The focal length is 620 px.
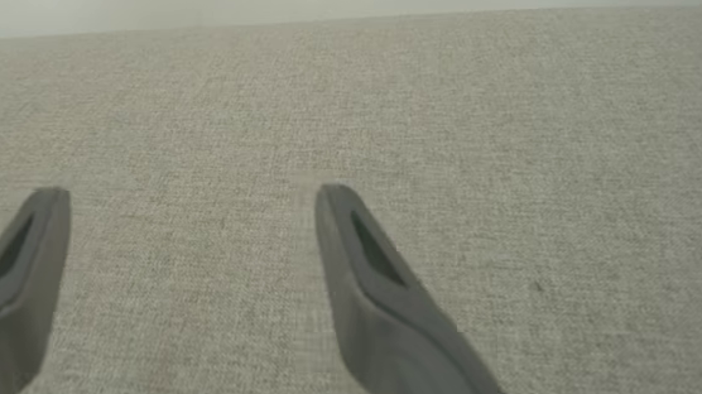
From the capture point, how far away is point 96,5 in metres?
0.475

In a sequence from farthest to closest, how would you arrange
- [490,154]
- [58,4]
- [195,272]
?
[58,4] → [490,154] → [195,272]

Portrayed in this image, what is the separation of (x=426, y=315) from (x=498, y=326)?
0.077 metres

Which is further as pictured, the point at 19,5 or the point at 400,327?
the point at 19,5

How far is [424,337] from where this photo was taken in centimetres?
8.1

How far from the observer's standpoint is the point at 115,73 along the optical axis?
271mm

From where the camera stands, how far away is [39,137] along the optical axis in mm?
226

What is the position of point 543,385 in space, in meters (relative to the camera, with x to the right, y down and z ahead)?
(0.039, 0.039, 0.144)

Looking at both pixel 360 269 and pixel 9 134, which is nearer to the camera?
pixel 360 269

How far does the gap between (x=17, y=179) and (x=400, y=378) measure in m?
0.177

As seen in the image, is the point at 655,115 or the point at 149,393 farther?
the point at 655,115

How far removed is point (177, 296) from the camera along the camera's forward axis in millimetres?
162

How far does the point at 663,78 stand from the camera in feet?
0.806

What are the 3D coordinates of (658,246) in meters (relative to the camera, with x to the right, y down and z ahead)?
(0.075, 0.012, 0.176)

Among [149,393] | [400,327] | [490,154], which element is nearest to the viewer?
[400,327]

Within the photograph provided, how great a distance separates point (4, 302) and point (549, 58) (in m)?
0.236

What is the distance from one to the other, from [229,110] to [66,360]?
0.119 meters

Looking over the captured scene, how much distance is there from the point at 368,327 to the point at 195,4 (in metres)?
0.441

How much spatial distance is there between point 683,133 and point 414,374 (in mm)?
173

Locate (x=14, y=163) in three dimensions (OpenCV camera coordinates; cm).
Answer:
(-12.4, -1.1, 21.1)

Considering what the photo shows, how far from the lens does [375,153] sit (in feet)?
0.688

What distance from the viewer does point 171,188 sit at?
0.644ft

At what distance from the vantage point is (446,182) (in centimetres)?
19.7
